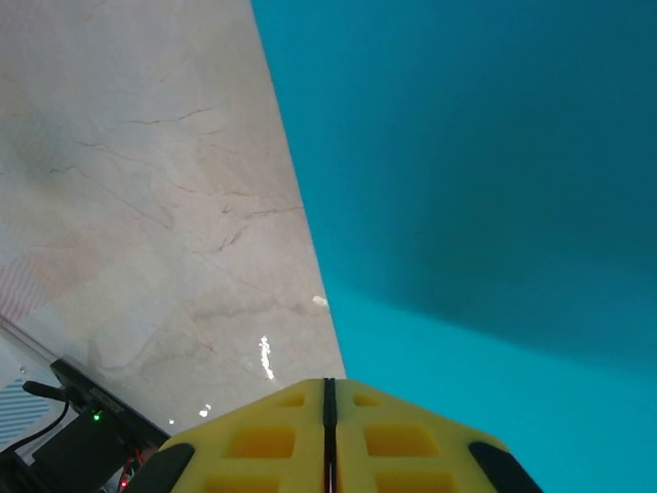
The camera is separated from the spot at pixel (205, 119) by 11.8 centimeters.
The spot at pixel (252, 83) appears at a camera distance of 10.2 centimeters.
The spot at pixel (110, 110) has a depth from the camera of 14.2 centimeters.
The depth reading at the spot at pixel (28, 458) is 34.3 centimeters.
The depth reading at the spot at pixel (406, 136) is 8.6 centimeters.
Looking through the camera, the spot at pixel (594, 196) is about 7.2 centimeters away.
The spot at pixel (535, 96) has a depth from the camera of 6.9 centimeters.
